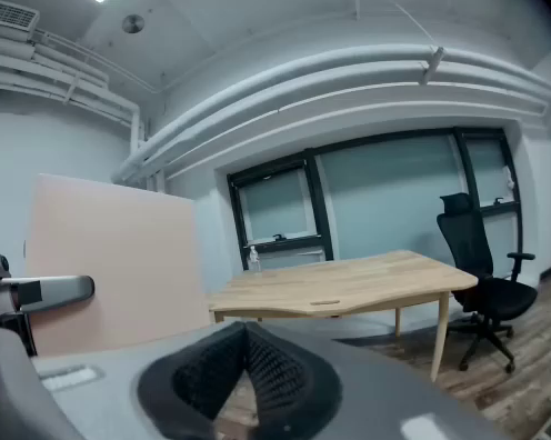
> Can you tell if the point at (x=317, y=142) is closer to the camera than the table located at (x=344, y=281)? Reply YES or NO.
NO.
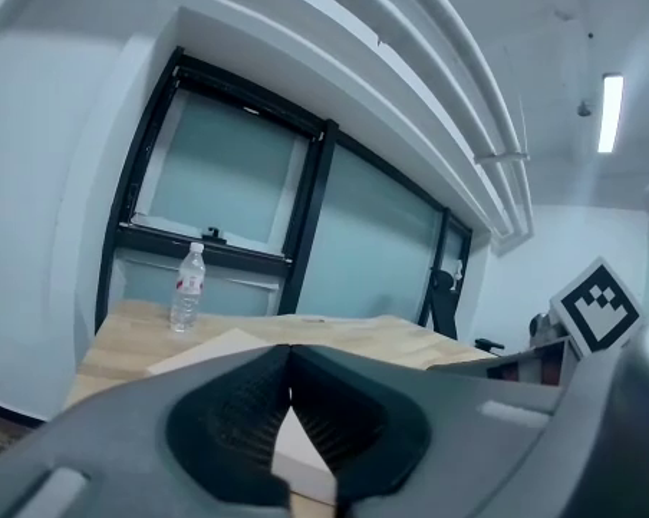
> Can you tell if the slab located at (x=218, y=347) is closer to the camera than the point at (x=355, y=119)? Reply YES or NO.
YES.
